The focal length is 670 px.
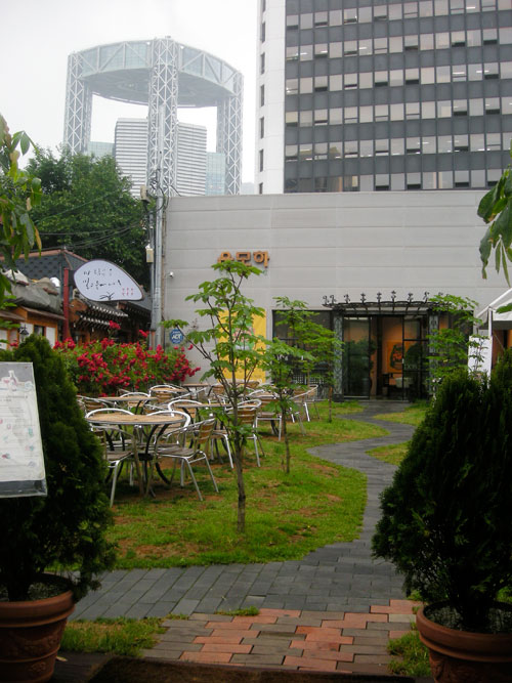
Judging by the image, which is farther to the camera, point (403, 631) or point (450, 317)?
point (450, 317)

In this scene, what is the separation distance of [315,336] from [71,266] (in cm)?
1501

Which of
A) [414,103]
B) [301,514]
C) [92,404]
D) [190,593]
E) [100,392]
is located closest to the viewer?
[190,593]

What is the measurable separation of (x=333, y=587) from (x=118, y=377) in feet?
33.5

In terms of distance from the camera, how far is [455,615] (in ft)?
9.48

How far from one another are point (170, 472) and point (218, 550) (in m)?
3.82

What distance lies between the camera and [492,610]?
290 centimetres

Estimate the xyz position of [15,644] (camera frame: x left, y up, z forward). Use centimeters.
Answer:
(97, -123, 270)

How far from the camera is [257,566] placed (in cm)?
480

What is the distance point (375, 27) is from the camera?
166 feet

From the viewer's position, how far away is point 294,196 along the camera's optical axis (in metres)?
25.7

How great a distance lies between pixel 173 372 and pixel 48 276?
5786mm

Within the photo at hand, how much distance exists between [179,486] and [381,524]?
5.04m

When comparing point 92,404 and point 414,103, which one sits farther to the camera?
point 414,103

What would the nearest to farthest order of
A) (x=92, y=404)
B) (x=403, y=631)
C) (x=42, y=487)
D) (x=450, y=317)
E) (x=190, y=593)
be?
(x=42, y=487), (x=403, y=631), (x=190, y=593), (x=92, y=404), (x=450, y=317)

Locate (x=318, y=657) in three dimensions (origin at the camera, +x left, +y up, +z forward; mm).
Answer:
(-304, -1527, 3213)

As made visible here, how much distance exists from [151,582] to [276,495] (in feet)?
9.76

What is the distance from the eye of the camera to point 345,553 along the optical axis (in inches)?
203

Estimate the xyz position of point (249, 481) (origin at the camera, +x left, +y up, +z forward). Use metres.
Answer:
(0.08, -1.67, 7.95)

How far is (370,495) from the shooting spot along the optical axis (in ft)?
24.2

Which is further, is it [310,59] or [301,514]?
[310,59]

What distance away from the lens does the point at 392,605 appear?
402 centimetres

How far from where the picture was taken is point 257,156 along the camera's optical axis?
5559cm
